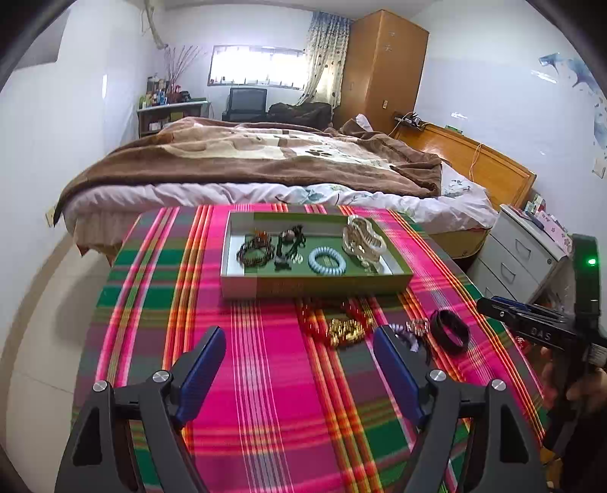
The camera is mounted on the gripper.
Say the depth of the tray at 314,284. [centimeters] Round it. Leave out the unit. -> 26
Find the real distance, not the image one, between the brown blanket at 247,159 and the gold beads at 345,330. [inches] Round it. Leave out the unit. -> 30
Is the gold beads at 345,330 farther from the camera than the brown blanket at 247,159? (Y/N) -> N.
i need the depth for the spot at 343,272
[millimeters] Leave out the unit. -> 314
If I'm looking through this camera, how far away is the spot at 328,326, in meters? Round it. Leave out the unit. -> 0.25
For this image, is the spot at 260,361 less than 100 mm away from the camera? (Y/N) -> N.
